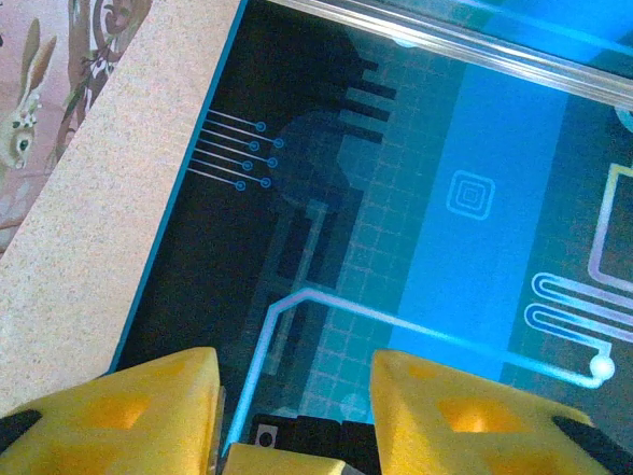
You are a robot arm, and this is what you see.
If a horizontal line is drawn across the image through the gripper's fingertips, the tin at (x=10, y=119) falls above it.
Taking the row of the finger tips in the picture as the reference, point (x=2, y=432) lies below it.
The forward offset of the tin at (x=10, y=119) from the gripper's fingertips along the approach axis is 0.082m.
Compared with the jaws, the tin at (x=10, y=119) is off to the left.
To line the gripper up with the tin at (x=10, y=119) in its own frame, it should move 0.104m to the left and 0.036m up.
